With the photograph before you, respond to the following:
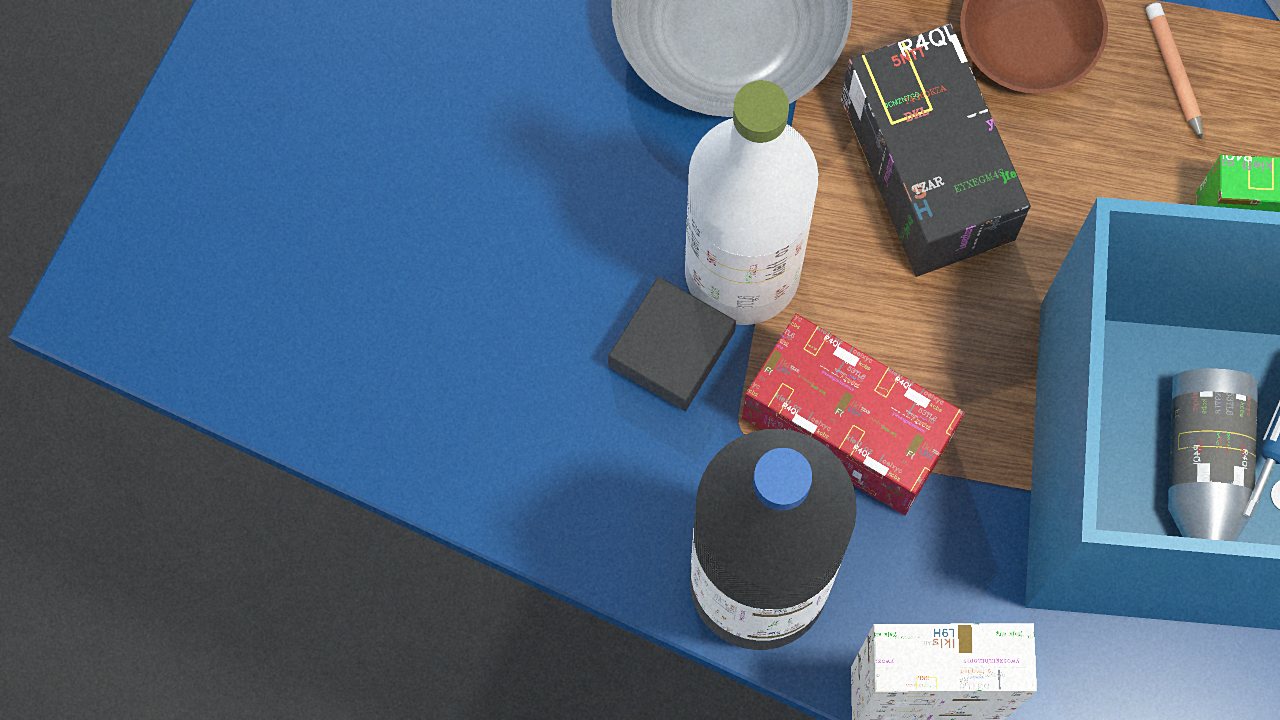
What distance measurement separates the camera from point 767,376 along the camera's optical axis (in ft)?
5.163

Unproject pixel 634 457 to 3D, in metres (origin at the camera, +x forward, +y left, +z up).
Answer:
(1.632, 0.004, -0.063)

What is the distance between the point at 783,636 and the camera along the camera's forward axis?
155.7 cm

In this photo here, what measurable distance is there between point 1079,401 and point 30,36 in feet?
4.519

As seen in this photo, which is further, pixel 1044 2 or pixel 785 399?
pixel 1044 2

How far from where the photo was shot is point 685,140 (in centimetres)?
168.8

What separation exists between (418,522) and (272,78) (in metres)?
0.321

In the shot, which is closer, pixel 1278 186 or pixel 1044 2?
pixel 1278 186

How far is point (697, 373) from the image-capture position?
161.8 centimetres

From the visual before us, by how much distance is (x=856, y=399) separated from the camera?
1.570 meters

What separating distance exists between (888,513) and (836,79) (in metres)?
0.297

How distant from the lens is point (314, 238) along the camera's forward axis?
5.486 feet

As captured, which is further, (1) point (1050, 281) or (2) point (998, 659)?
(1) point (1050, 281)

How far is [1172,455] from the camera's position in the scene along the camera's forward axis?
5.232 feet

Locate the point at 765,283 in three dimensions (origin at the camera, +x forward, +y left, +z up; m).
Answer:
(1.568, -0.078, 0.047)

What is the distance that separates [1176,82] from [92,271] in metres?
0.728

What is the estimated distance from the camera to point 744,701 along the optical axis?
2.305 metres
